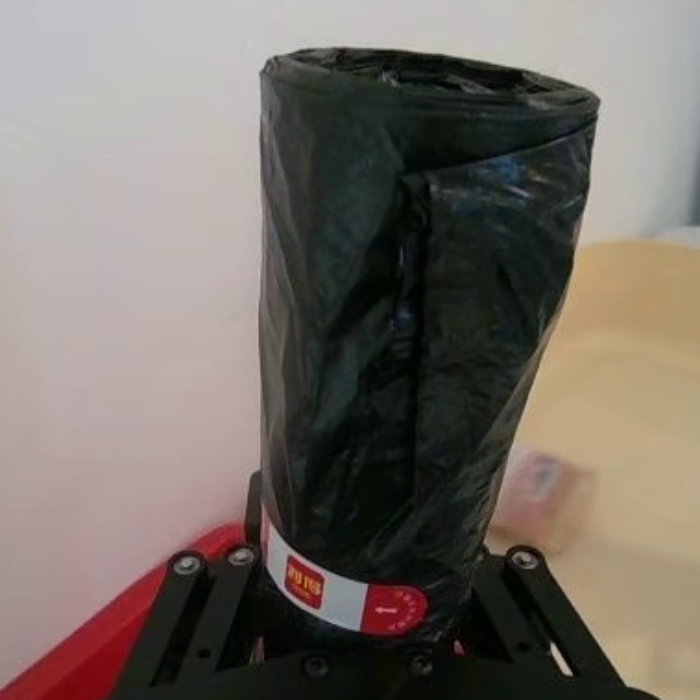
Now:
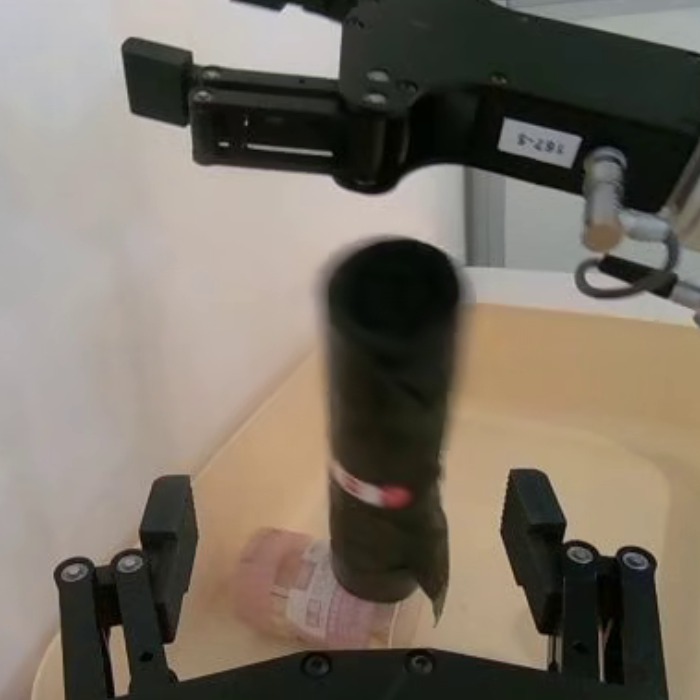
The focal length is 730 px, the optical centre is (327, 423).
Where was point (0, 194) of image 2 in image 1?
hidden
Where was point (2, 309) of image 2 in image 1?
hidden
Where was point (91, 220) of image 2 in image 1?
hidden
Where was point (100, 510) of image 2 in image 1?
hidden
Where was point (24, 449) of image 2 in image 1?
hidden
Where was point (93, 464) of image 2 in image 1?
hidden
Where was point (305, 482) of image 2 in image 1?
hidden
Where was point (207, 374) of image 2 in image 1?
hidden
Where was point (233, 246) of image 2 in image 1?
hidden
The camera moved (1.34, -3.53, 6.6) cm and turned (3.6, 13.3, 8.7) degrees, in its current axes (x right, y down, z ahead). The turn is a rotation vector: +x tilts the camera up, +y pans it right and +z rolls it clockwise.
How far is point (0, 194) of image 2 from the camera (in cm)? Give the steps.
Same point in image 1: hidden, so can't triangulate
Depth ≈ 23.0 cm
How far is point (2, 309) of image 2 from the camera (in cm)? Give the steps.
Same point in image 1: hidden, so can't triangulate
Depth ≈ 24.1 cm
